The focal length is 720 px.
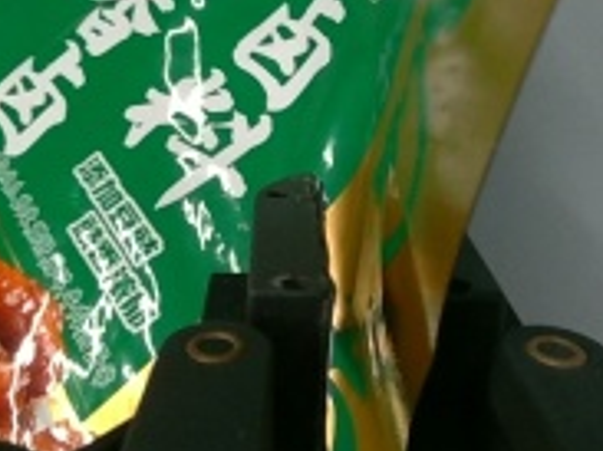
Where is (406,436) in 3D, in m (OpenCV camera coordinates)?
(0.012, 0.024, 0.083)

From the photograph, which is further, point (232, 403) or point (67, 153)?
point (67, 153)

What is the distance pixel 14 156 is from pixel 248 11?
0.186ft

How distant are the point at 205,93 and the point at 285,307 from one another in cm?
7.0

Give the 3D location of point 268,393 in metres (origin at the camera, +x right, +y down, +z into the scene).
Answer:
(-0.003, 0.015, 0.065)

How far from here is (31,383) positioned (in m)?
0.127

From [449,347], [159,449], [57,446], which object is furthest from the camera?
[57,446]

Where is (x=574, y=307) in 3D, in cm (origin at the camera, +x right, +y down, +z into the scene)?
(4.2, 1.3, 11.3)

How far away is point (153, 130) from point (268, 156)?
2.9 centimetres

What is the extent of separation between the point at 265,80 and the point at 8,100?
0.060 meters

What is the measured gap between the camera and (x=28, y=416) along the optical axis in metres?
0.126

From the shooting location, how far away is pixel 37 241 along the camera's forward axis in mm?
136

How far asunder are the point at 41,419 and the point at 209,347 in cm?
6.8

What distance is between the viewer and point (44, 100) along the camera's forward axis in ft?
0.480

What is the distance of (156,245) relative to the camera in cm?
12.7

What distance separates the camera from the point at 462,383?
0.080 meters

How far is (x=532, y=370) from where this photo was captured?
6.8 cm

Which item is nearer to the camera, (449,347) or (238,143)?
(449,347)

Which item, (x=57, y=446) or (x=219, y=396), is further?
(x=57, y=446)

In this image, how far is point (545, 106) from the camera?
12.4 cm

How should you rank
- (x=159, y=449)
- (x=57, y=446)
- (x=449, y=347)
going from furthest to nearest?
1. (x=57, y=446)
2. (x=449, y=347)
3. (x=159, y=449)

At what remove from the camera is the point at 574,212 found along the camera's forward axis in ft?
0.384

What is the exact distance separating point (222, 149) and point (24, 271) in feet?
0.147
